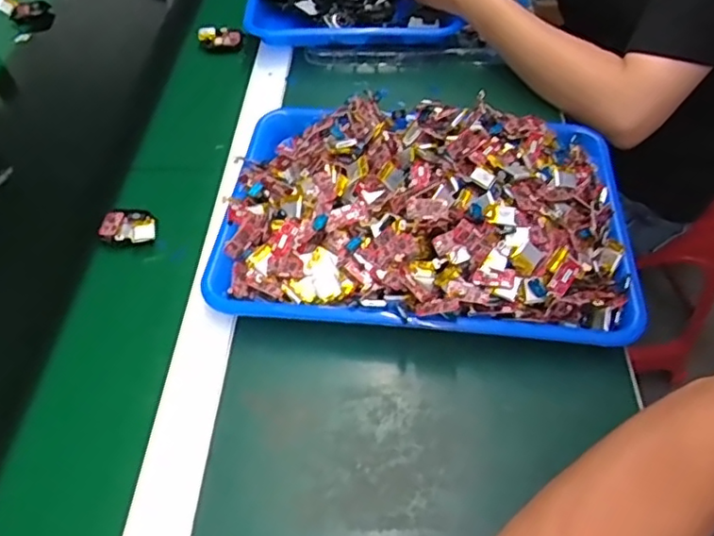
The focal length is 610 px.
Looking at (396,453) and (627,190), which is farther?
(627,190)

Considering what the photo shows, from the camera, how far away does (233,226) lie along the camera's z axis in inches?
19.68

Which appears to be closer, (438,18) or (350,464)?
(350,464)

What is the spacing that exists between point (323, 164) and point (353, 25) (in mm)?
255

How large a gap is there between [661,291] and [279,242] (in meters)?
0.91

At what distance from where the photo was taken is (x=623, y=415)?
41.3 centimetres

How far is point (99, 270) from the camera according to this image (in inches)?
20.21

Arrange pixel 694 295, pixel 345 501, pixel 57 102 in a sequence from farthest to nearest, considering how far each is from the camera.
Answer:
pixel 57 102
pixel 694 295
pixel 345 501

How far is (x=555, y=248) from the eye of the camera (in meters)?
0.44

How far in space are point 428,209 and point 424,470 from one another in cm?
18.0

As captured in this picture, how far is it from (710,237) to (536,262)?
60.8 cm

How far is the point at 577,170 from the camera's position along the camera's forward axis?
50.2 centimetres

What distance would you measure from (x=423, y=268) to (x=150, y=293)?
0.22m

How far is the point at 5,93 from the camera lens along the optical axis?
2.15 m

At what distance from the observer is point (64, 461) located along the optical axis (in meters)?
0.40

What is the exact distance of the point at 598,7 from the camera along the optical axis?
0.80 m

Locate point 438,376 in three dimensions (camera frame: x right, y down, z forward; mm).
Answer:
(60, 80, 447)

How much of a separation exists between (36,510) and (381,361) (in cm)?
24.3

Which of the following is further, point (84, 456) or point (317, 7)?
point (317, 7)

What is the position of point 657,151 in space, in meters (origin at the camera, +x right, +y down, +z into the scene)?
(0.373, -0.144, 0.745)

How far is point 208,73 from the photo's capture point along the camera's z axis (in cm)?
70.8

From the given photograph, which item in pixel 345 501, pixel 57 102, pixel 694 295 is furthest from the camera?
pixel 57 102

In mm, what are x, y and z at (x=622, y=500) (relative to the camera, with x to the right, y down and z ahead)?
(141, 123, 319)
